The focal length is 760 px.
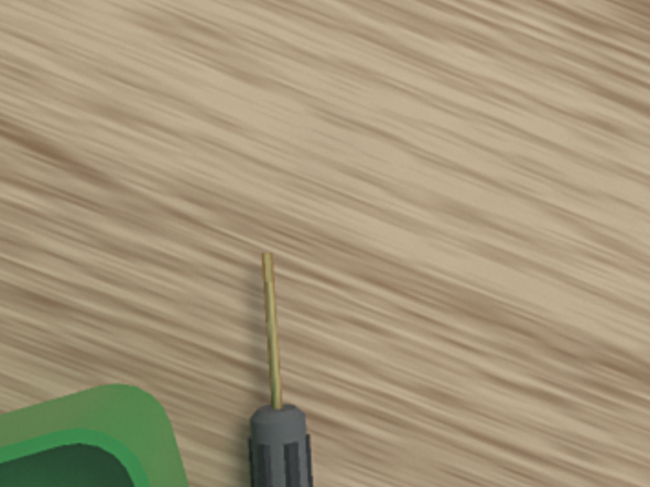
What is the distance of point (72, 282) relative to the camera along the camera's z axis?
26.4cm

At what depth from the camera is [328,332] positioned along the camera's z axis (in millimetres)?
273

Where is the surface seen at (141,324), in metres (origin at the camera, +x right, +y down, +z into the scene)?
(-0.065, 0.029, 0.266)

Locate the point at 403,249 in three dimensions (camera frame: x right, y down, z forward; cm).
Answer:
(2.8, 0.2, 27.5)

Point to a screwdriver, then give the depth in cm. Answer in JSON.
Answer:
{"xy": [281, 473], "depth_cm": 25.2}

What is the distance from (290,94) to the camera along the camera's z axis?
0.270 m

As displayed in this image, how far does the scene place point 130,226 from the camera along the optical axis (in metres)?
0.265

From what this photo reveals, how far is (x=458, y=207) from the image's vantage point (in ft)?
0.909

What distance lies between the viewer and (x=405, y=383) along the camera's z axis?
27.6 centimetres

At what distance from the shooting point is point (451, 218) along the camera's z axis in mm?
277

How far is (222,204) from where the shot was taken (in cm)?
26.9
